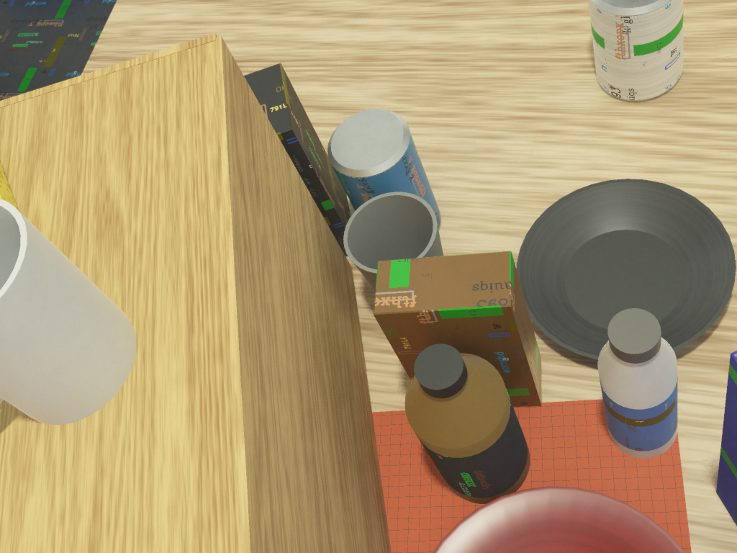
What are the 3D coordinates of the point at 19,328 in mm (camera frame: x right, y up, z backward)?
(-149, -22, -404)

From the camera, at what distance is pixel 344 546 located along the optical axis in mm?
559

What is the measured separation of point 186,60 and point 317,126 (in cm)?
34.0

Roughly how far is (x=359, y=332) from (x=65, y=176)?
29.6cm

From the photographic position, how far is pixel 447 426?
22.78 inches

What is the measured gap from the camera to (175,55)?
586 mm

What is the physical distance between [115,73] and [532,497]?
1.297 ft

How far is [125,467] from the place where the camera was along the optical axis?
0.446m

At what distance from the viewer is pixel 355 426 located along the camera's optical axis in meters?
0.672

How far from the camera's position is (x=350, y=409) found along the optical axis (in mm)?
668

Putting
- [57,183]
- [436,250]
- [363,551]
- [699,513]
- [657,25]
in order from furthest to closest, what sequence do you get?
1. [657,25]
2. [436,250]
3. [699,513]
4. [363,551]
5. [57,183]

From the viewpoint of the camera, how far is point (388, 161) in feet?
2.329

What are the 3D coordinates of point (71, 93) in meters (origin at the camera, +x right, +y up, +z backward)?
(-0.187, 0.115, -0.594)

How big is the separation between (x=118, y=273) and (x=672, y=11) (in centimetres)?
48.8

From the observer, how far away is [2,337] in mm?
401

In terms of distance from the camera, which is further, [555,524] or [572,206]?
[572,206]

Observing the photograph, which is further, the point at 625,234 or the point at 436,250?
the point at 625,234

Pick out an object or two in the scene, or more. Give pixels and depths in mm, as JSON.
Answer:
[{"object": "bottle", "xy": [467, 423], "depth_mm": 577}]
